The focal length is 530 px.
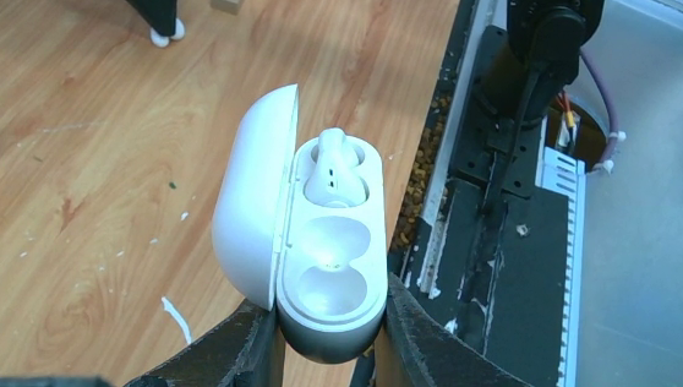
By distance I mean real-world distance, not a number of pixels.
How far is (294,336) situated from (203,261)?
0.238 meters

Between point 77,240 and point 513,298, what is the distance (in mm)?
291

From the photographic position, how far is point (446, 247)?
38.4cm

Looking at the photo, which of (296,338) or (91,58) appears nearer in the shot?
(296,338)

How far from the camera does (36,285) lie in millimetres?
301

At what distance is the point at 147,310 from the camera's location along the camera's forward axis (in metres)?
0.308

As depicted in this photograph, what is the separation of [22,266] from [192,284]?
98mm

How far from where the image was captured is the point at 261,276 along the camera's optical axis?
104 millimetres

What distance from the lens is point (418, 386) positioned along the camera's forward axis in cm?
7.5

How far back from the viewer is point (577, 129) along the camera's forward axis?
0.496m

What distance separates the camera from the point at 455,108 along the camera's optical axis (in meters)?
0.468

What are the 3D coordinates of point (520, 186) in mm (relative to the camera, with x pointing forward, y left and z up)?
(424, -143, 5)

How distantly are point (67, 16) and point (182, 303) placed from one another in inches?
10.22

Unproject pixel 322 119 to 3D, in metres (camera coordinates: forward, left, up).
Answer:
(0.423, 0.015, 0.058)

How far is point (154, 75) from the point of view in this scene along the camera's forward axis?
1.338 ft

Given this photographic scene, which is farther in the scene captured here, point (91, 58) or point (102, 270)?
point (91, 58)

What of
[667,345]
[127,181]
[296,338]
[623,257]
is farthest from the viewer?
[623,257]
